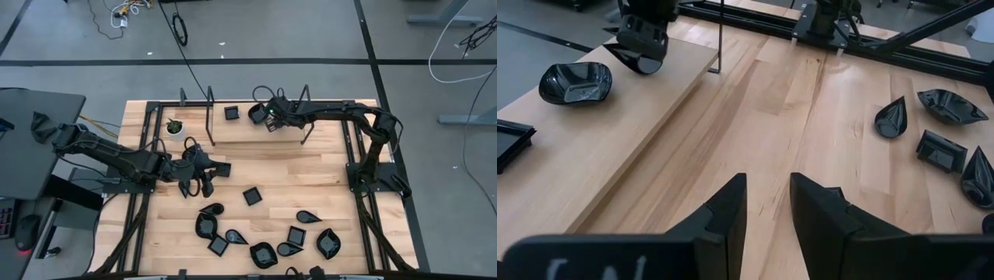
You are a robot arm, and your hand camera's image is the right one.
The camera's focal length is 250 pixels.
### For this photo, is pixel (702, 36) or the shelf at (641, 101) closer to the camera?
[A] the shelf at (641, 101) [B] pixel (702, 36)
A

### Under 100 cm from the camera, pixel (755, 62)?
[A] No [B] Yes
B

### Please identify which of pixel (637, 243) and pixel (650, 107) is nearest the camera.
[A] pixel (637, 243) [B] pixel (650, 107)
A

